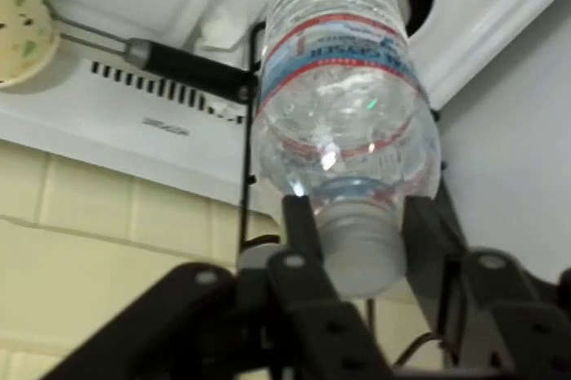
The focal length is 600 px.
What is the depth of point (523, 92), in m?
0.66
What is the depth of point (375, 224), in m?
0.16
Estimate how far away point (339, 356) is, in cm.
9.0
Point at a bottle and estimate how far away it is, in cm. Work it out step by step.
Pixel: (344, 131)
Edge pixels: (253, 149), (426, 95)
Span in the image = √((426 - 253)² + (149 - 95)²) = 181 px
Physical span ≈ 5.9 cm
Distance = focal length × physical span / span in the image = 600 × 5.9 / 181 = 19.6 cm
